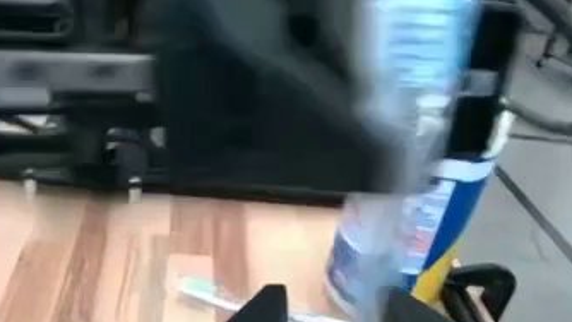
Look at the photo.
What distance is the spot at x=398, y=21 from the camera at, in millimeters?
98 millimeters
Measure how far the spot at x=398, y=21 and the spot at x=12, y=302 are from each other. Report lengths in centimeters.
44.3 centimeters
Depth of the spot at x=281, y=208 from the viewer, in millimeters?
644 millimeters
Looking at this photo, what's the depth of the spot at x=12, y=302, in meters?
0.441 meters
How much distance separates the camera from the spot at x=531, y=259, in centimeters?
226.9 centimeters
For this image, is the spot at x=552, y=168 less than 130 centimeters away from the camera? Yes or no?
no
